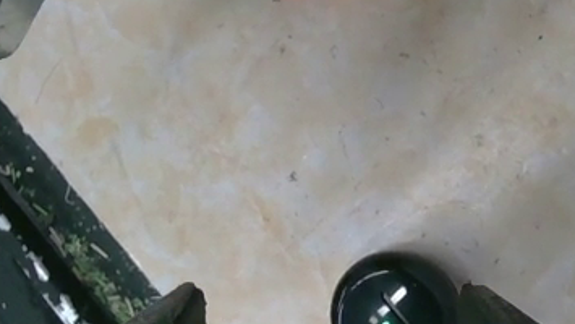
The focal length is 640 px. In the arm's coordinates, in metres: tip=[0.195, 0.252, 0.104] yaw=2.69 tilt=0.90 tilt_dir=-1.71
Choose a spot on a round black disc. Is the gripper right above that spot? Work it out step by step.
Round black disc: pixel (392, 310)
Going straight down, the gripper lands at: (419, 261)
Gap right in the image ≈ -0.007 m
Gap up in the image ≈ -0.017 m
Image right, in the arm's axes = (cos(yaw), sin(yaw)) = (cos(2.69), sin(2.69)) = (-0.900, 0.436)
Image up, in the arm's axes = (-sin(yaw), cos(yaw)) = (-0.436, -0.900)
Move = gap right × image right + gap up × image up = -0.007 × (-0.900, 0.436) + (-0.017) × (-0.436, -0.900) = (0.014, 0.012) m
Target = tip + move = (0.195, 0.252) + (0.014, 0.012) = (0.209, 0.264) m
Length of the move = √(0.014² + 0.012²) = 0.018 m
Lined up (within 0.02 m)? 0.018 < 0.02, so yes
